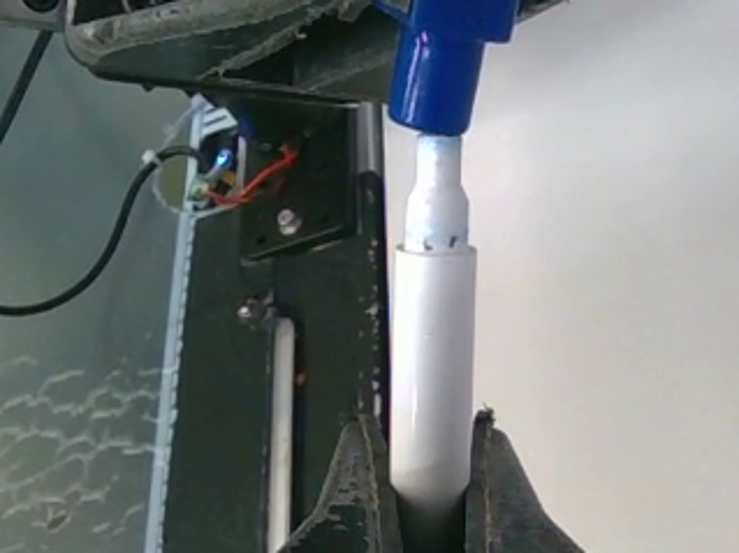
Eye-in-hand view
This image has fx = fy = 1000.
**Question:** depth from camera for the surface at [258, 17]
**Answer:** 0.121 metres

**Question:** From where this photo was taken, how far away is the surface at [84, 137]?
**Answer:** 0.709 metres

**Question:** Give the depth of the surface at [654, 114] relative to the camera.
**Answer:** 0.498 metres

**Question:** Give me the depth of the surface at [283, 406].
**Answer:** 0.503 metres

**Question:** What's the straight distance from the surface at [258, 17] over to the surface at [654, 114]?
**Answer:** 0.411 metres

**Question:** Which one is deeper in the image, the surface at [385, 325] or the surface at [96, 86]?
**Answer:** the surface at [96, 86]

